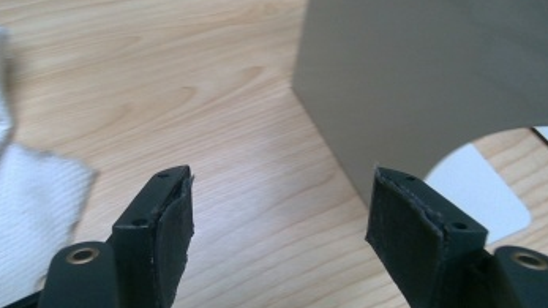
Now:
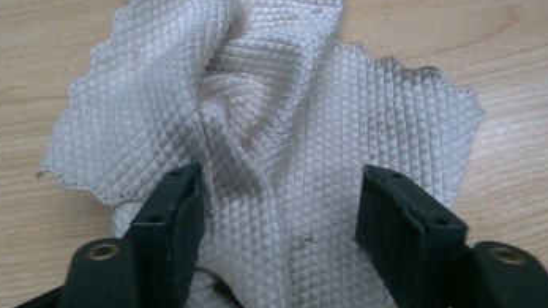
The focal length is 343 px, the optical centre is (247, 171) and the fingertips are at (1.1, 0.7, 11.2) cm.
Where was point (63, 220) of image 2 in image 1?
out of view
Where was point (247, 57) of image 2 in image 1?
out of view
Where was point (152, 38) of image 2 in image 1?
out of view
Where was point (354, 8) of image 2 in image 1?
[26, 119]
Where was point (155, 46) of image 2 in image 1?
out of view
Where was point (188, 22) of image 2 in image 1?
out of view
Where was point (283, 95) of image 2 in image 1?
out of view
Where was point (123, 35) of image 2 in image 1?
out of view
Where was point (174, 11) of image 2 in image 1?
out of view
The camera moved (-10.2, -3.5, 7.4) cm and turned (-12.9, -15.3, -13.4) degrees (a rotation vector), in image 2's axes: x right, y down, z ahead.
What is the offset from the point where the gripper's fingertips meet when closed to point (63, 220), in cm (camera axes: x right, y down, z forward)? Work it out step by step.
In image 1: out of view, so can't triangulate
Depth by eye ≈ 11.9 cm
Right of the camera = (x - centre x) × depth / focal length = (63 - 247) × 11.9 / 343 = -6.4 cm
Down from the camera = (y - centre y) × depth / focal length = (220 - 171) × 11.9 / 343 = 1.7 cm
Offset = (right, down, depth) - fingertips = (-6.4, 1.7, 11.9) - (1.1, 0.7, 11.2) = (-7.5, 1.0, 0.7) cm
Between the fingers? no
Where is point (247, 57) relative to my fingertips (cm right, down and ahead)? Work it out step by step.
In image 1: out of view, so can't triangulate
Depth by eye ≈ 12.4 cm
Right of the camera = (x - centre x) × depth / focal length = (247 - 247) × 12.4 / 343 = 0.0 cm
Down from the camera = (y - centre y) × depth / focal length = (57 - 171) × 12.4 / 343 = -4.1 cm
Offset = (right, down, depth) - fingertips = (0.0, -4.1, 12.4) - (1.1, 0.7, 11.2) = (-1.1, -4.8, 1.2) cm
Between the fingers? no
